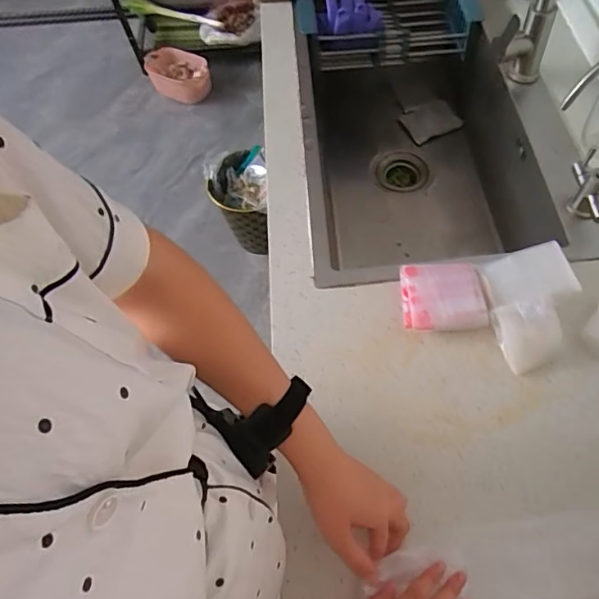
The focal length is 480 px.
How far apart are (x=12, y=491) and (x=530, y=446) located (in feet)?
1.62

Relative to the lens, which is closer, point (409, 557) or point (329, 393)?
point (409, 557)

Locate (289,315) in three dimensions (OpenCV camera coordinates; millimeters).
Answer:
(-6, 21, 624)

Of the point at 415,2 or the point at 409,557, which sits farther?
the point at 415,2

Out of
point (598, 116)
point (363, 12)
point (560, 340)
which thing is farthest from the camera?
point (363, 12)

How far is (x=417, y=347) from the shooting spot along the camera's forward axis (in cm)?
57.6

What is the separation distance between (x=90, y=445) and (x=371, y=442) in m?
0.37

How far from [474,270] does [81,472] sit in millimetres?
523

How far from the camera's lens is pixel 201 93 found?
1.93 meters

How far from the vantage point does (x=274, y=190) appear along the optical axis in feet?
2.39

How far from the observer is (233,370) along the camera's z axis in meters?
0.40

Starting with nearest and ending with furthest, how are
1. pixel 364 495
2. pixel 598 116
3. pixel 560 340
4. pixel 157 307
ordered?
pixel 157 307, pixel 364 495, pixel 560 340, pixel 598 116

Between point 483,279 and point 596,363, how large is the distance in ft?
0.56

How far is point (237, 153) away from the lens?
1447 millimetres

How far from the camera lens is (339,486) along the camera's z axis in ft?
1.41

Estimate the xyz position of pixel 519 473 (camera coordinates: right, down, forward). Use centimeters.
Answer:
(24.3, 19.0, 49.6)

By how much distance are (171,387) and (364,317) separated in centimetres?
36.2

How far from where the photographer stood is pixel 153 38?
2.12 m

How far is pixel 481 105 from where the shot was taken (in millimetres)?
928

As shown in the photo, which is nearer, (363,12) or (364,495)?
(364,495)

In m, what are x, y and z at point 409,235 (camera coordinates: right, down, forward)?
(0.235, -0.132, 0.974)

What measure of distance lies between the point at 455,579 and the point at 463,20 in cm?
95.7

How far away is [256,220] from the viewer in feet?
4.60
